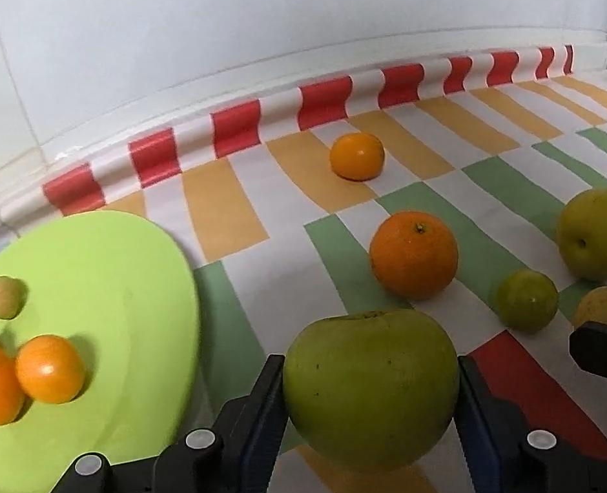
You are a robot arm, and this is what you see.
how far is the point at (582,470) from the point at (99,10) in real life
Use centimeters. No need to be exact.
Straight line: 33 centimeters.
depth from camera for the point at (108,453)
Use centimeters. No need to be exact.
That's 13 centimeters.
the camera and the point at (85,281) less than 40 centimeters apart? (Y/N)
Y
